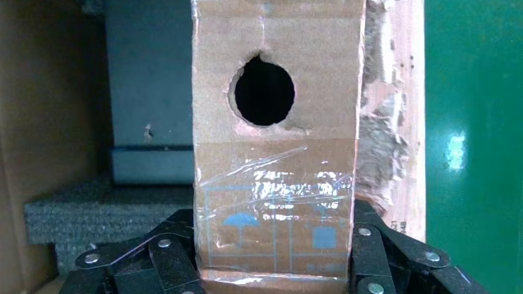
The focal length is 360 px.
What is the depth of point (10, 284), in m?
0.32
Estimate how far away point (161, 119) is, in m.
0.37
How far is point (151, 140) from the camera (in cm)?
37.3
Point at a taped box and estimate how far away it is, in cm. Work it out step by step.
Location: (279, 48)
Edge pixels: (196, 165), (354, 165)
Span in the image = 354 − 196 = 158 px
True span ≈ 4.5 cm
Depth = focal length × true span / span in the image = 360 × 4.5 / 158 = 10.3 cm
